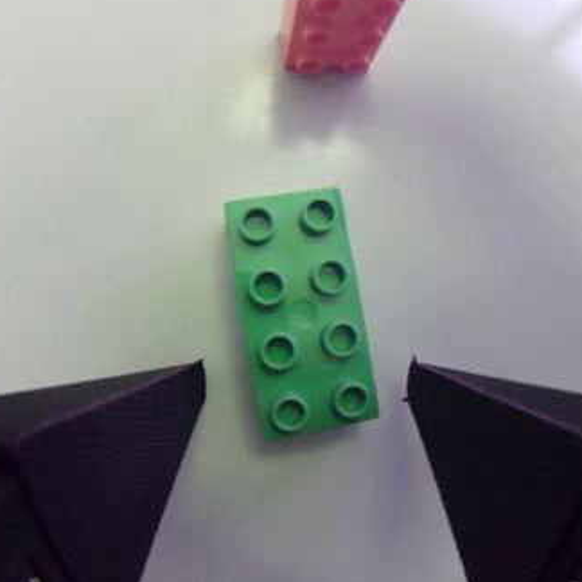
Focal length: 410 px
Jaw opening for the green brick located at (295, 275)?
Answer:
1.2 inches.
longest dimension the green brick located at (295, 275)
Answer:
2.4 inches.
